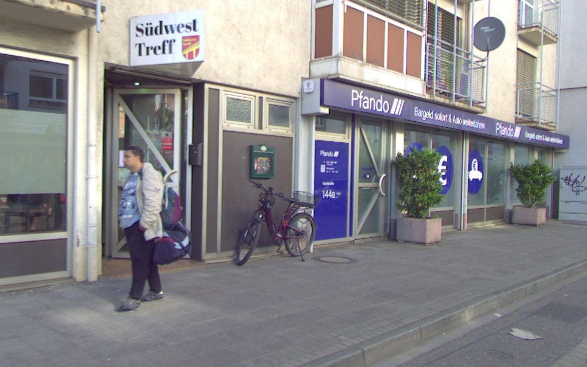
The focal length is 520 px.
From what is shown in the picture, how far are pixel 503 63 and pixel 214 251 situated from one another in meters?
11.9

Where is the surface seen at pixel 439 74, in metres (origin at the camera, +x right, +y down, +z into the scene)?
(3.48, -2.54, 13.29)

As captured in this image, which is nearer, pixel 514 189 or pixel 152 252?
pixel 152 252

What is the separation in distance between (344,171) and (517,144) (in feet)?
29.6

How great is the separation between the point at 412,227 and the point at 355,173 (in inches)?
68.1

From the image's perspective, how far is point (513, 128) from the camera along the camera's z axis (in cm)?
1550

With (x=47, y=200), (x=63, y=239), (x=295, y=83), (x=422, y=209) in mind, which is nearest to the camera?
(x=63, y=239)

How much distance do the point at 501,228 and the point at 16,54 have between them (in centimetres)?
1286

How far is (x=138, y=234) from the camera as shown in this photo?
505cm

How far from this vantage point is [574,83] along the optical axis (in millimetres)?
19939

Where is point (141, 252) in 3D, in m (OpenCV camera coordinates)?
(-1.52, 0.66, 5.06)

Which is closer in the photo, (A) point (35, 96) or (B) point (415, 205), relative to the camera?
(A) point (35, 96)

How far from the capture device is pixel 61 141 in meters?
5.87

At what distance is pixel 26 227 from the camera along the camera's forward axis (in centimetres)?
661

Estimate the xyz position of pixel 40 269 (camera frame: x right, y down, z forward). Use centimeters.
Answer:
(-288, 95, 566)

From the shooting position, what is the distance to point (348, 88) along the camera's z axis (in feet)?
30.5

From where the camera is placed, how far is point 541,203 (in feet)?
62.8

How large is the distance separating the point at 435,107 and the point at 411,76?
1413mm

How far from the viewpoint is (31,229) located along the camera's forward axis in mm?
6833

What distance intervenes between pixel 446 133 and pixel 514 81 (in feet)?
12.8

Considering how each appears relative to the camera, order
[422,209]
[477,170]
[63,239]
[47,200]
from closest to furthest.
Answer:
[63,239], [47,200], [422,209], [477,170]

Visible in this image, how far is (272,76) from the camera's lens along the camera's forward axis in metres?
8.50
